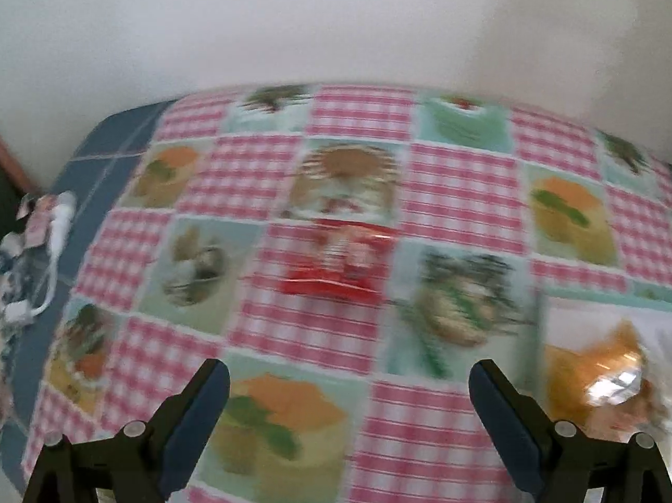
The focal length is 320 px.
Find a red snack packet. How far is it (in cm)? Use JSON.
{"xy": [344, 259], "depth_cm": 23.0}
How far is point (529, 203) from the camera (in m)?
0.284
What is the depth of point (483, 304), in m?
0.224
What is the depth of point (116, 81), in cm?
43.9
